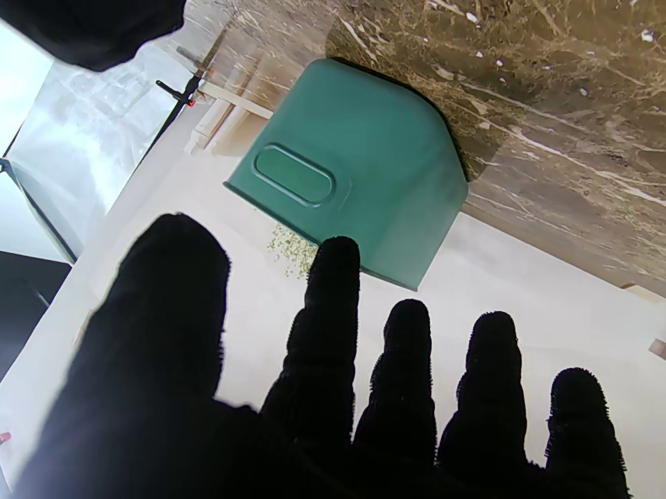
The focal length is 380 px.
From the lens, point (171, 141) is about 1.139 m away.
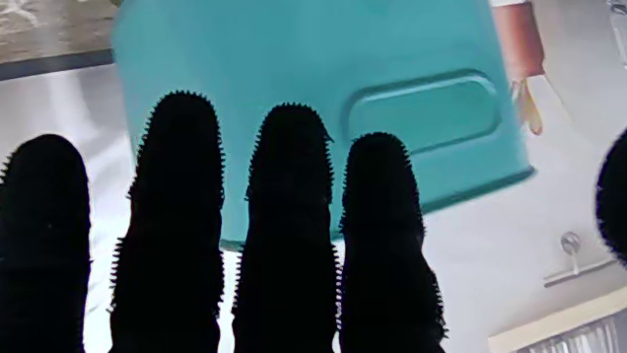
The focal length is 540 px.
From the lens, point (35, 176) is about 0.095 m away.
